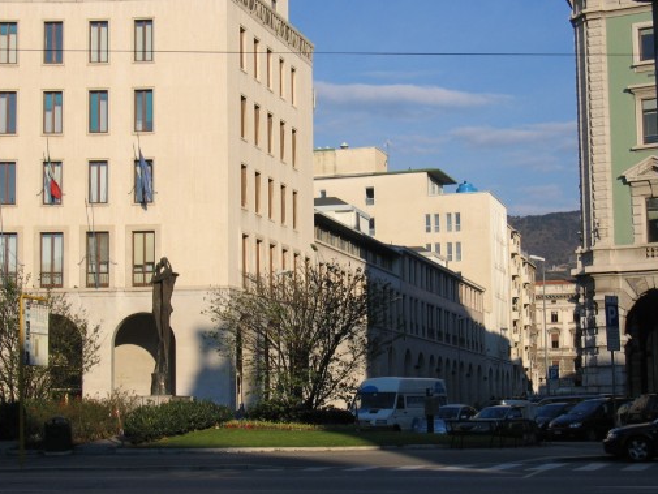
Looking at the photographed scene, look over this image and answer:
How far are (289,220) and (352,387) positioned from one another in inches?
897

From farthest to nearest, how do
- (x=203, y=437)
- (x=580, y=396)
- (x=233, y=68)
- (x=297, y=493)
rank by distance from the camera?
(x=233, y=68) > (x=580, y=396) > (x=203, y=437) > (x=297, y=493)

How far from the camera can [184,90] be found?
2337 inches

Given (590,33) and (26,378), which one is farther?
(590,33)

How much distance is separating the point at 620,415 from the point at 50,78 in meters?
33.1

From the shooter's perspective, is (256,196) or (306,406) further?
(256,196)

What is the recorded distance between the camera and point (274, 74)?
67.0 meters

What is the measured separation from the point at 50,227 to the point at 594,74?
2612 cm

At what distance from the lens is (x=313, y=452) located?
3512cm

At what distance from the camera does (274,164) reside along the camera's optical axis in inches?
2599

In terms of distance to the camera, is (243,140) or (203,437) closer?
(203,437)

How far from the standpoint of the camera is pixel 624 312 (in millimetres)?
51783

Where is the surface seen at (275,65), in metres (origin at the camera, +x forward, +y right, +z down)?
(67.33, -2.91, -9.85)

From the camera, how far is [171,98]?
195ft

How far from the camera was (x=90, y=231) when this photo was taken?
58847mm

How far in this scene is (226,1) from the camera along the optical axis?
59610mm

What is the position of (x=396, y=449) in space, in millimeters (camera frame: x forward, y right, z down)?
(35901, 1968, 5868)

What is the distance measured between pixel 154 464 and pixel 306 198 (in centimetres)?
4098

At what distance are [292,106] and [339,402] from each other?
17.1 m

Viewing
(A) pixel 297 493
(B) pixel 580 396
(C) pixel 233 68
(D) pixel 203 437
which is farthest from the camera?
(C) pixel 233 68

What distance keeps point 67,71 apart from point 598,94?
82.2 feet

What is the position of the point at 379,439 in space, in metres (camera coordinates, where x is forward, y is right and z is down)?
(37.40, 1.54, 5.84)

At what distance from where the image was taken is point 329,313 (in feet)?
152
